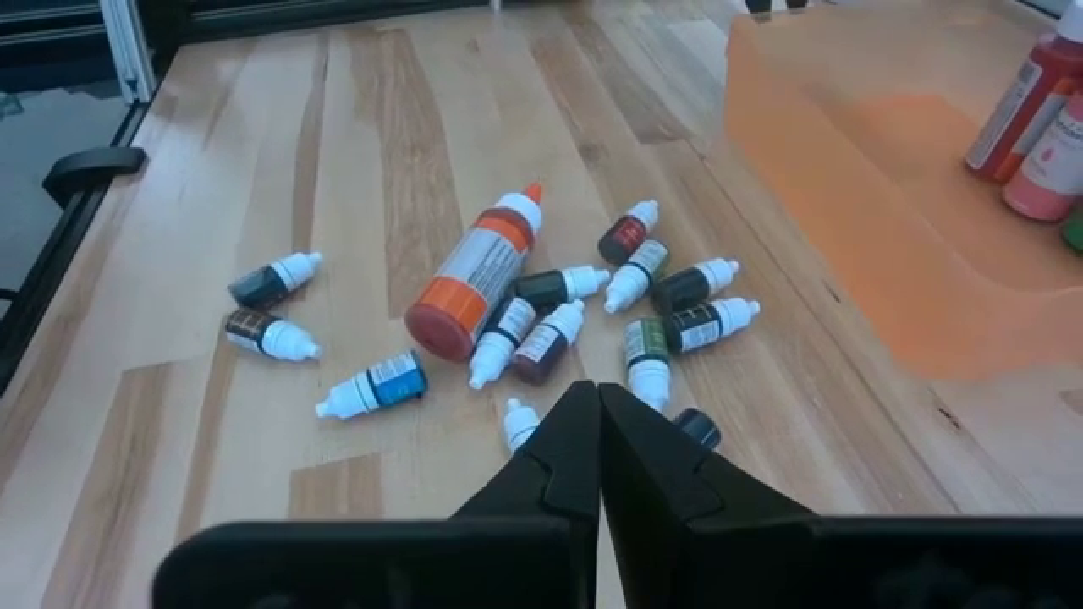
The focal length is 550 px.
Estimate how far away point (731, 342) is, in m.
0.27
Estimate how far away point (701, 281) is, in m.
0.27
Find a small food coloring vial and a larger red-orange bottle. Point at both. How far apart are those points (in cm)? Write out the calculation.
Small food coloring vial: pixel (261, 332), depth ≈ 26.0 cm
Larger red-orange bottle: pixel (449, 312), depth ≈ 24.5 cm
Offset across the image ≈ 9.2 cm
Depth offset = 26.0 − 24.5 = 1.5 cm
Total distance = √(offset across the image² + depth offset²) = √(9.2² + 1.5²) = 9.3 cm
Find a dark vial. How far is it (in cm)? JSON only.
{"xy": [547, 344], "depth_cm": 24.9}
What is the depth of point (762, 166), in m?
0.35
